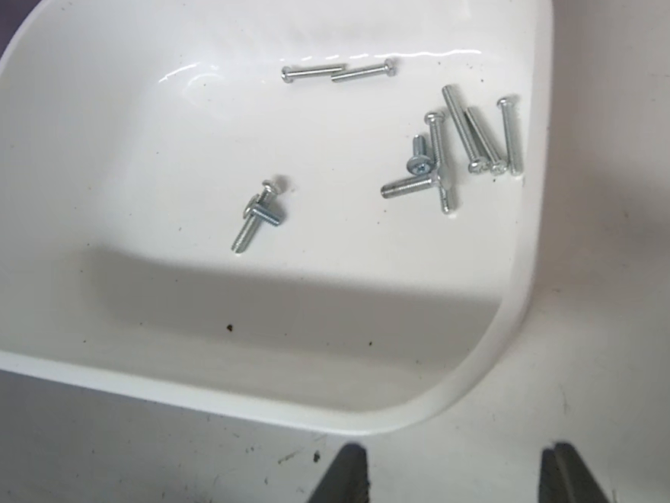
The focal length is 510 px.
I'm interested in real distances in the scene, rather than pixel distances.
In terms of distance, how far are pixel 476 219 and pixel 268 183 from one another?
0.330 feet

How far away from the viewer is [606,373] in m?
0.170

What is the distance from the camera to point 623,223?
17.7cm

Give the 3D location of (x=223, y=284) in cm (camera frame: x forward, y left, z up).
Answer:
(25.4, 4.7, -1.2)

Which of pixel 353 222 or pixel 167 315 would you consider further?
pixel 167 315

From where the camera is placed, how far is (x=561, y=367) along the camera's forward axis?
178 mm

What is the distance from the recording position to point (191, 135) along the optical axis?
0.288 meters

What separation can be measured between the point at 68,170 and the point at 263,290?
11.6 centimetres

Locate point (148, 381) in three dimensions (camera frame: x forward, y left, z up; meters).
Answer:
(0.173, 0.052, -0.034)

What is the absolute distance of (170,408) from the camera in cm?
25.3

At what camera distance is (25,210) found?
26.8 cm

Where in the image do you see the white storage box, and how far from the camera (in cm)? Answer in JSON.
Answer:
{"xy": [224, 393], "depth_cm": 16.0}

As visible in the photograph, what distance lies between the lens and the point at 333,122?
24.8cm

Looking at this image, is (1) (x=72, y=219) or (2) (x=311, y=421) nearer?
(2) (x=311, y=421)

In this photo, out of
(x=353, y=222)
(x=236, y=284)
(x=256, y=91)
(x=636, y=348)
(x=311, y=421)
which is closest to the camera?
(x=311, y=421)

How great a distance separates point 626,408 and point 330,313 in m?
0.119

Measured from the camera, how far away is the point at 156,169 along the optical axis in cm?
29.2

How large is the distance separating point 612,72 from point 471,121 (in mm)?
63
